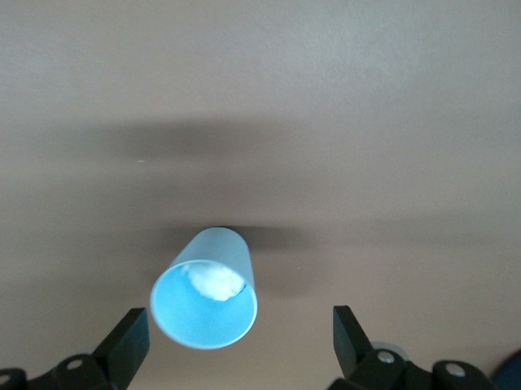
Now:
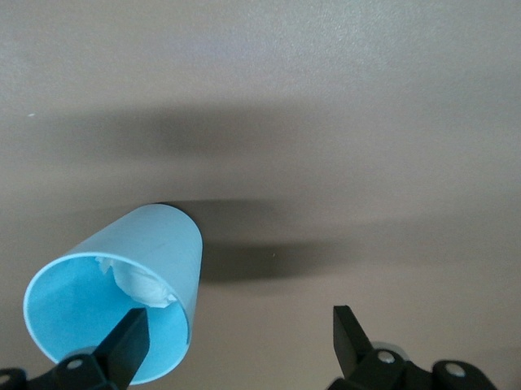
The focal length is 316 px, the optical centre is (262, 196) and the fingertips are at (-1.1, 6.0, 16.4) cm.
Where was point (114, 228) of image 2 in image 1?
[194, 245]
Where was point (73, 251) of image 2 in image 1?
[175, 263]
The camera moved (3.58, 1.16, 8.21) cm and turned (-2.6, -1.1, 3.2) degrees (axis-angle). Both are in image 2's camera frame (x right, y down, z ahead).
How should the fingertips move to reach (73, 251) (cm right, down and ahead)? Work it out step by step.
Same point in image 1: (175, 263)
Lens distortion: small
With the camera's turn undone = (175, 263) rotated by (2.6, 1.1, -3.2) degrees = (186, 252)
Disparity in x = 186 − 73 = 113 px
Pixels from centre = 186 − 262 = -76 px
Depth = (focal length × move right − pixels from centre × move ahead) / disparity = (316 × 3.58 − (-76) × 8.21) / 113 = (1131.28 − (-623.96)) / 113 = 1755.24 / 113 = 15.5 cm
Right of the camera = (x − centre x) × depth / focal length = (73 − 262) × 15.5 / 316 = -9.3 cm
Down from the camera = (y − centre y) × depth / focal length = (251 − 196) × 15.5 / 316 = 2.7 cm
Offset = (right, down, depth) − fingertips = (-9.3, 2.7, 15.5) − (-1.1, 6.0, 16.4) = (-8.2, -3.3, -0.9) cm
Between the fingers? no
